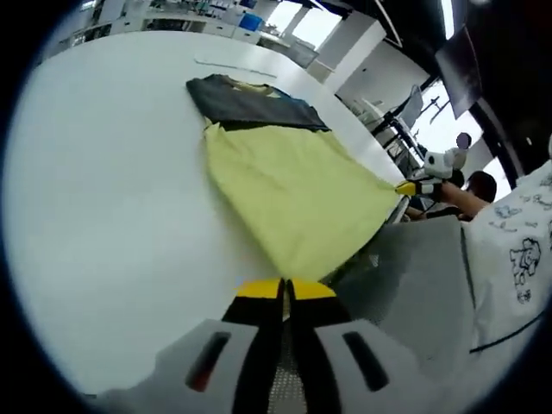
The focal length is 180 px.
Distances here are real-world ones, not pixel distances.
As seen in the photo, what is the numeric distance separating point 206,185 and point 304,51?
2.953 meters

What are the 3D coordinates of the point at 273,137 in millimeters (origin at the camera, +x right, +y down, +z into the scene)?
(-17, -107, 292)

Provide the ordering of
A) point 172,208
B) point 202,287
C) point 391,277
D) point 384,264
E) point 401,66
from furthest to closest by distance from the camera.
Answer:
point 401,66
point 384,264
point 391,277
point 172,208
point 202,287

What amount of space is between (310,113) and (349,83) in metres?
5.146

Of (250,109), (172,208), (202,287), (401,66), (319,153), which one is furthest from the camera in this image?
(401,66)

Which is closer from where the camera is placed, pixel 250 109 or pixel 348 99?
pixel 250 109

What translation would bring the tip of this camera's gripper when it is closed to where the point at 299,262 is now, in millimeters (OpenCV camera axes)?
(19, 15, 61)

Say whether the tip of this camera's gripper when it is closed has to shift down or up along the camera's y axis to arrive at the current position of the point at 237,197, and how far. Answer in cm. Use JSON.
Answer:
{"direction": "up", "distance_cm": 5.4}

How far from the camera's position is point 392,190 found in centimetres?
37.2

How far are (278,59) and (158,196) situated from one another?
1.024 meters

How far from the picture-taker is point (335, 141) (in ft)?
1.340

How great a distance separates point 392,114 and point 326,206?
94.4cm

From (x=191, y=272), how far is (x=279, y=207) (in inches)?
4.81

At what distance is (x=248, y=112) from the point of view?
291 mm

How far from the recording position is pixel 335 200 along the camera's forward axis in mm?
272

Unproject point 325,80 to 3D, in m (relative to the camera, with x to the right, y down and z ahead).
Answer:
(0.967, -2.821, 3.487)

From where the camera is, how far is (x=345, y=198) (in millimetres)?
286

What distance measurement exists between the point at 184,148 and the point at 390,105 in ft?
16.924

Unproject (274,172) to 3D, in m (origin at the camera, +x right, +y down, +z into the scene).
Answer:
(-0.013, -0.038, 0.240)

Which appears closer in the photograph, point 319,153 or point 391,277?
point 391,277

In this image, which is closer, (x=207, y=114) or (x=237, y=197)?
(x=237, y=197)

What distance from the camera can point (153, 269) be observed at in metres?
0.115

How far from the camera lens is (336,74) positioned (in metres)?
3.478

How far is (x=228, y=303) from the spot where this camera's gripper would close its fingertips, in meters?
0.061

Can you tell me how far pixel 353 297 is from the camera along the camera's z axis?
0.210 m

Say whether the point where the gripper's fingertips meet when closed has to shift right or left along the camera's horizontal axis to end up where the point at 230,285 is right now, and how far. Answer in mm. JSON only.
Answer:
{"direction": "left", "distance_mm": 45}

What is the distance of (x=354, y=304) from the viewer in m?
0.203
